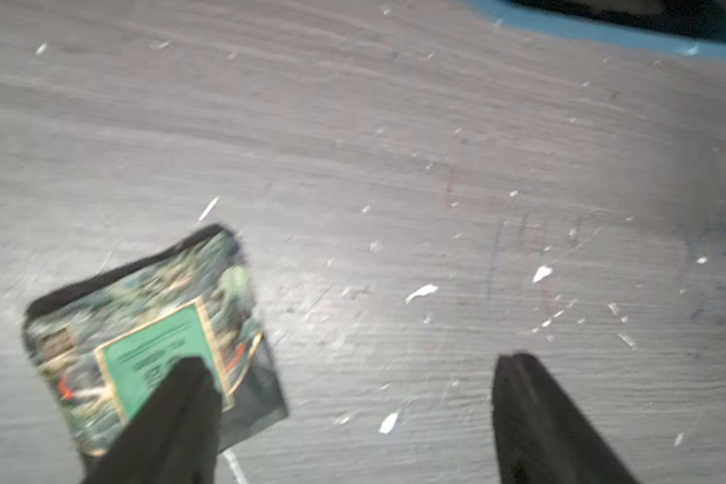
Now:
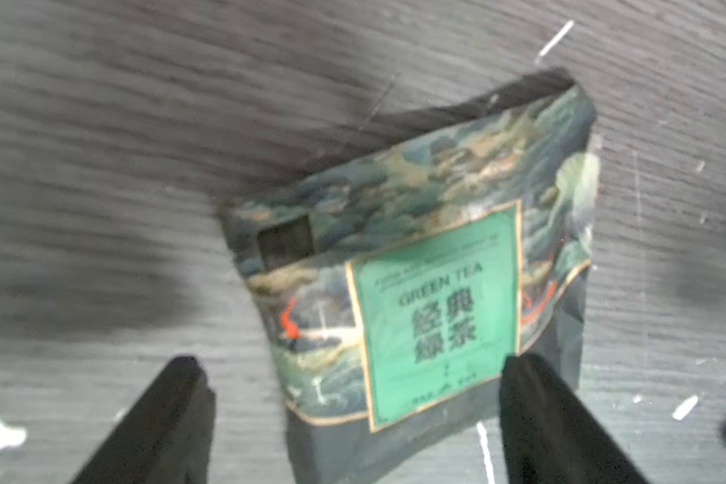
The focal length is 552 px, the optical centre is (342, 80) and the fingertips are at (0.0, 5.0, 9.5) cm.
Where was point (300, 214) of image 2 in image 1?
[63, 326]
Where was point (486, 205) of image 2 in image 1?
[176, 304]
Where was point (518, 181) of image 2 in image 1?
[194, 288]
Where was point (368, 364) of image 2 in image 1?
[121, 410]
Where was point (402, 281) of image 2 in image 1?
[133, 356]
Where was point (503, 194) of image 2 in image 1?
[185, 296]
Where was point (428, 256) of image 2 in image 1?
[147, 339]
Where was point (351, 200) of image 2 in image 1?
[92, 314]
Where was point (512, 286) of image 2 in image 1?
[207, 350]
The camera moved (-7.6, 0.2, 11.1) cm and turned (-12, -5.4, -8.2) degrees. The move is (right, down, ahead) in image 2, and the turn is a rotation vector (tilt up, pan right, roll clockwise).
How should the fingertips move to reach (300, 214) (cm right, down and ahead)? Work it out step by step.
Match in image 1: (63, 326)
Lens distortion: small
With the camera's turn undone = (63, 326) rotated by (12, 5.4, 8.2) degrees = (119, 157)
Shift in x = 119 - 300 = -181 px
Pixels from centre = 119 - 342 = -223 px
Depth = (focal length × move right - pixels from centre × move ahead) / shift = (552 × (-7.6) - (-223) × 11.1) / (-181) = (-4195.2 - (-2475.3)) / (-181) = -1719.9 / (-181) = 9.5 cm
Right of the camera = (x - centre x) × depth / focal length = (300 - 342) × 9.5 / 552 = -0.7 cm
Down from the camera = (y - centre y) × depth / focal length = (214 - 80) × 9.5 / 552 = 2.3 cm
Offset = (right, down, depth) - fingertips = (-0.7, 2.3, 9.5) - (0.0, 5.0, 9.5) = (-0.7, -2.7, 0.0) cm
Between the fingers? no
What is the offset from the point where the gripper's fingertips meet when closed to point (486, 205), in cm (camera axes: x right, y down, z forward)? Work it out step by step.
Match in image 1: (176, 304)
Lens distortion: small
With the camera's turn undone = (176, 304) rotated by (12, 5.4, 8.2) degrees = (219, 155)
Shift in x = 219 - 486 = -267 px
Pixels from centre = 219 - 342 = -123 px
Depth = (focal length × move right - pixels from centre × move ahead) / shift = (552 × (-7.6) - (-123) × 11.1) / (-267) = (-4195.2 - (-1365.3)) / (-267) = -2829.9 / (-267) = 10.6 cm
Right of the camera ≈ 2.8 cm
Down from the camera ≈ 2.2 cm
Offset = (right, down, depth) - fingertips = (2.8, 2.2, 10.6) - (0.0, 5.0, 9.5) = (2.8, -2.8, 1.1) cm
Between the fingers? no
